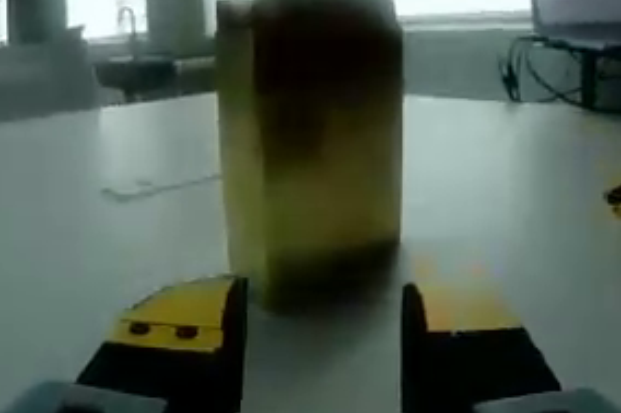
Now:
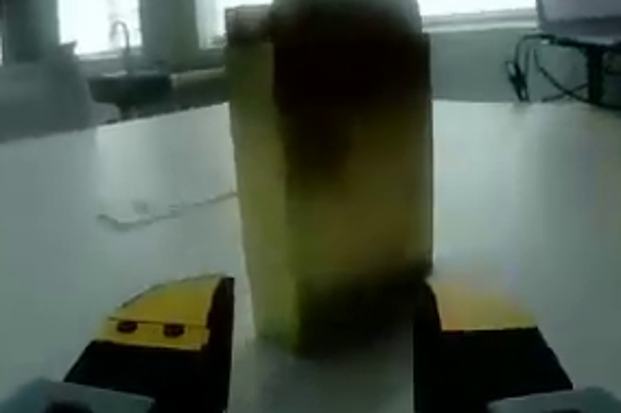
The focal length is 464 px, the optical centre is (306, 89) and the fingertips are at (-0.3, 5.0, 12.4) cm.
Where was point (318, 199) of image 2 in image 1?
[295, 183]
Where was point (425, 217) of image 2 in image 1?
[393, 200]
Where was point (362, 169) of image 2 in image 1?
[338, 158]
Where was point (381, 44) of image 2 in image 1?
[356, 41]
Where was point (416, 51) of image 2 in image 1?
[388, 47]
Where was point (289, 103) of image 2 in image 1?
[268, 95]
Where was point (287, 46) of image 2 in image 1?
[267, 41]
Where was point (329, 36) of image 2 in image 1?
[307, 32]
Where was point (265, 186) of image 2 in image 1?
[245, 169]
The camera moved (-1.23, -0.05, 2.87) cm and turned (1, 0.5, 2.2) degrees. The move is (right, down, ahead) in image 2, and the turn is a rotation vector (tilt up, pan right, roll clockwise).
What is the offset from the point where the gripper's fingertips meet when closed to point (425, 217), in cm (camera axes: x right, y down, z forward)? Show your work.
In image 1: (393, 200)
Lens distortion: too large to triangulate
Estimated depth: about 26.6 cm
Right of the camera: about 7.2 cm
Down from the camera: about 7.7 cm
Offset = (right, down, depth) - fingertips = (7.2, 7.7, 26.6) - (-0.3, 5.0, 12.4) = (7.5, 2.7, 14.2) cm
Between the fingers? no
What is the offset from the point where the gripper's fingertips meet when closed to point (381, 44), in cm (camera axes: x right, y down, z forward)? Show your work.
In image 1: (356, 41)
Lens distortion: small
With the camera's turn undone = (356, 41) rotated by (-1, -0.5, -2.2) degrees = (350, 47)
Shift in x = 350 - 381 = -31 px
Pixels from centre = 350 - 306 = 44 px
Depth = (focal length * move right - pixels from centre * move ahead) / shift = (464 * (-1.23) - 44 * 2.87) / (-31) = (-570.72 - 126.28) / (-31) = -697 / (-31) = 22.5 cm
Right of the camera = (x - centre x) * depth / focal length = (381 - 306) * 22.5 / 464 = 3.6 cm
Down from the camera = (y - centre y) * depth / focal length = (44 - 89) * 22.5 / 464 = -2.2 cm
Offset = (right, down, depth) - fingertips = (3.6, -2.2, 22.5) - (-0.3, 5.0, 12.4) = (3.9, -7.2, 10.1) cm
Between the fingers? no
